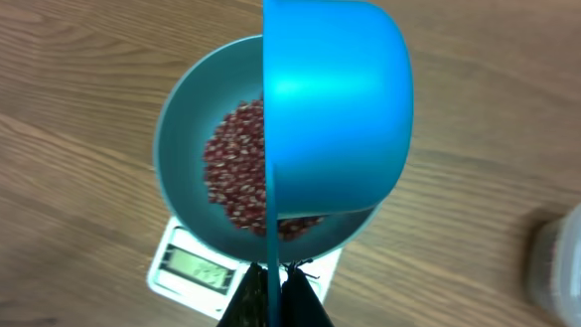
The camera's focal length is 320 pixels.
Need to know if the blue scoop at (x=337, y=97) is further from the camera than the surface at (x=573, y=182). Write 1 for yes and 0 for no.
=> 0
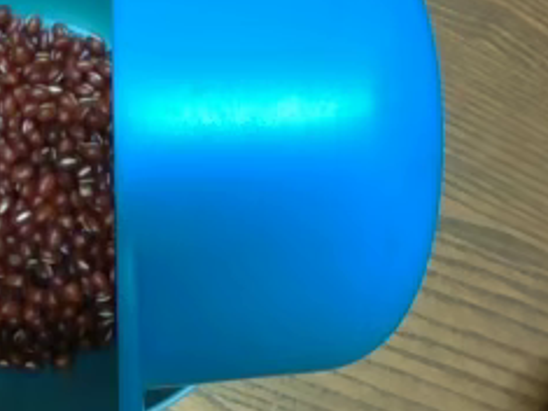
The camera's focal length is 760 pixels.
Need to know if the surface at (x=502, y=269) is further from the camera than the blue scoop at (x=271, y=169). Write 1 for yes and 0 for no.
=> 1
